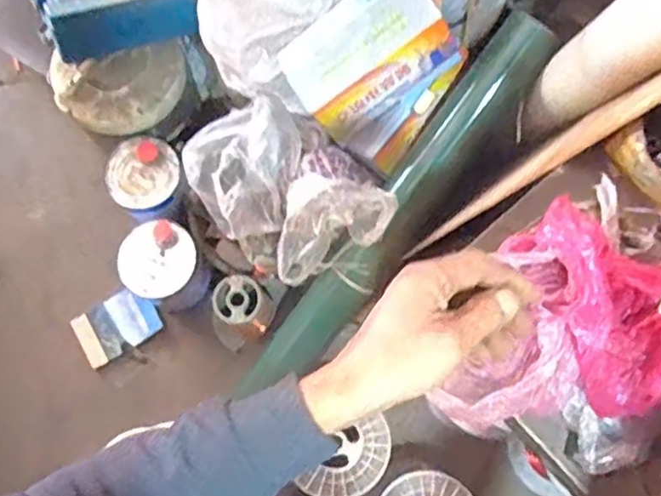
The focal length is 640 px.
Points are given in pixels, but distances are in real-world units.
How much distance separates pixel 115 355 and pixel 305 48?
0.887m

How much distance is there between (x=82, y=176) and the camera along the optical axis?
1.712 meters

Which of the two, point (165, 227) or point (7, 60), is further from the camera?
point (7, 60)

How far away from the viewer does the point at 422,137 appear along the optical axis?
45.83 inches

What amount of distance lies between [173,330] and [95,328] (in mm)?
200

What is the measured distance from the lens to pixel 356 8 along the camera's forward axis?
1069 mm

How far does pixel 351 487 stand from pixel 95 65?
3.352 ft

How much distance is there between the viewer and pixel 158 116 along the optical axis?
4.584ft

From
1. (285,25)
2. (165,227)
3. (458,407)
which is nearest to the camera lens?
(458,407)

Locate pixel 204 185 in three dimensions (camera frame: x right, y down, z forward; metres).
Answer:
(-0.233, -0.115, 1.182)

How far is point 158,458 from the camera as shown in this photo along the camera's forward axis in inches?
15.39

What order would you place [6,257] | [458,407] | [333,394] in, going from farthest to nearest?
[6,257], [458,407], [333,394]

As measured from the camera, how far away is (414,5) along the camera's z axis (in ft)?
3.395

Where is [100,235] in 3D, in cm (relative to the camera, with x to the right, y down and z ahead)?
(-59.5, -3.3, 165.3)

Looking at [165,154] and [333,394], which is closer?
[333,394]

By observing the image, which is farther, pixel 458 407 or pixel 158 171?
pixel 158 171

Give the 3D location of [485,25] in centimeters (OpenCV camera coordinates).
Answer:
(30.1, -43.1, 124.8)

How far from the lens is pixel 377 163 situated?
1195 mm

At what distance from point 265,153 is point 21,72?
3.244ft

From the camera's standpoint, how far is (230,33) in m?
1.092

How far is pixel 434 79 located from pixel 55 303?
3.571 feet

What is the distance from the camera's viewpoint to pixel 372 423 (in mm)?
1228

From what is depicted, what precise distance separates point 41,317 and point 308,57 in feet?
3.268
